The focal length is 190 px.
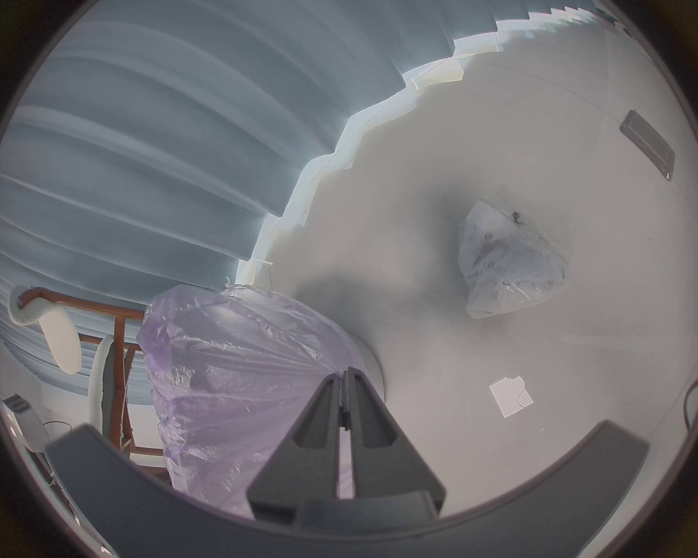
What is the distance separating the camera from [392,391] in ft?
0.766

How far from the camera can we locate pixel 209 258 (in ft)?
1.789

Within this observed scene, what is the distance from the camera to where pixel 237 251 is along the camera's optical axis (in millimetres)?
527

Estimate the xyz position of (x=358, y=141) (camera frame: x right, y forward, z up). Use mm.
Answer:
(26, 410, 345)

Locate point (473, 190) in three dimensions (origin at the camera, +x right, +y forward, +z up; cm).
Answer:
(17.0, 21.5, 12.1)

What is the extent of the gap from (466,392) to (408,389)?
7.5 cm

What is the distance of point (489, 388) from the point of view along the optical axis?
152 mm

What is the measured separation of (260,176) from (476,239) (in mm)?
471

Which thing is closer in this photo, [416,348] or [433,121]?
[416,348]

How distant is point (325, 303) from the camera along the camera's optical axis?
13.55 inches

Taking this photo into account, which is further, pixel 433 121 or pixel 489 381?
pixel 433 121

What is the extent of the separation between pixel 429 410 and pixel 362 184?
0.395 meters

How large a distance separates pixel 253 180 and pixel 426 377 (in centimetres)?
52.2

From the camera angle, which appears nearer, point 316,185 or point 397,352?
point 397,352

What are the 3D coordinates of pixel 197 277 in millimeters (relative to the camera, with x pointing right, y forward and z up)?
(-495, 521, 6)

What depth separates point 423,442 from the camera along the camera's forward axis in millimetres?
178

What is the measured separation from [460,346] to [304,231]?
0.388 metres

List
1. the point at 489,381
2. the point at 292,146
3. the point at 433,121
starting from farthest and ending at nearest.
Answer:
1. the point at 292,146
2. the point at 433,121
3. the point at 489,381

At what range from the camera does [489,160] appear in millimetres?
205

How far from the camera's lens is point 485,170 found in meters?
0.208

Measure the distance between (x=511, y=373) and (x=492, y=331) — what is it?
4.9cm

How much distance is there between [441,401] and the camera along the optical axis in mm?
185

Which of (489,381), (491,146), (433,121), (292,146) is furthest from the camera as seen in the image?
(292,146)
